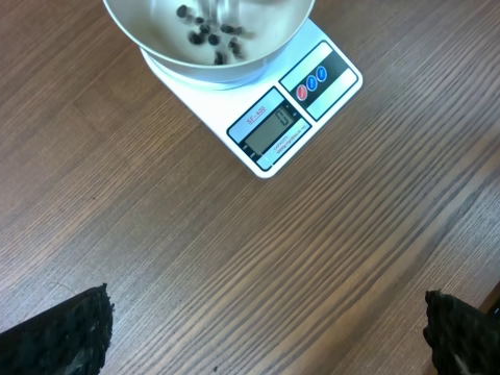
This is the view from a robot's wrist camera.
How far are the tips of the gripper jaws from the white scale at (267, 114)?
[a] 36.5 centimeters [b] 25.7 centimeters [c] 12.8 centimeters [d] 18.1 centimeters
[b] 25.7 centimeters

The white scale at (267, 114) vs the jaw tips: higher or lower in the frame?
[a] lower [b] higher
[b] higher

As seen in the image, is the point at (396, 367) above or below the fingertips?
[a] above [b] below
[b] below

